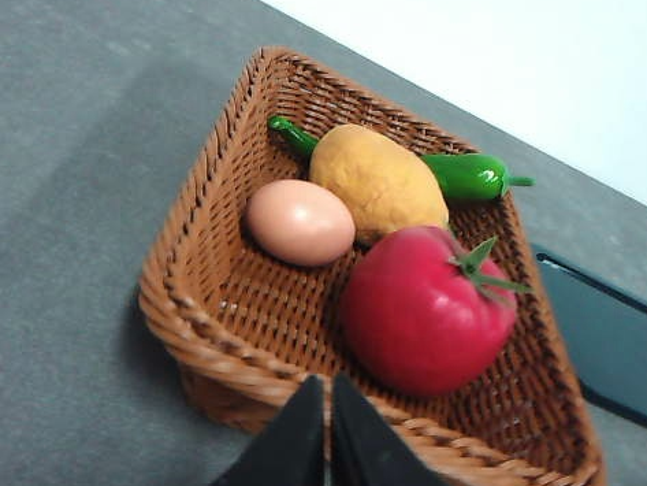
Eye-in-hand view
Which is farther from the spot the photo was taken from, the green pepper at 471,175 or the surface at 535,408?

the green pepper at 471,175

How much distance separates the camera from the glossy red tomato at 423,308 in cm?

25.8 centimetres

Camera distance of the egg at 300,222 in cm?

31.1 centimetres

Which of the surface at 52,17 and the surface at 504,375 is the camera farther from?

the surface at 52,17

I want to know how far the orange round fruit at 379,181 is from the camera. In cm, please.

34.8 centimetres

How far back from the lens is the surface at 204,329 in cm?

20.2 centimetres

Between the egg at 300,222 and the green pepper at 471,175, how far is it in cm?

14.8 centimetres

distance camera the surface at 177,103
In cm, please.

43.1 centimetres

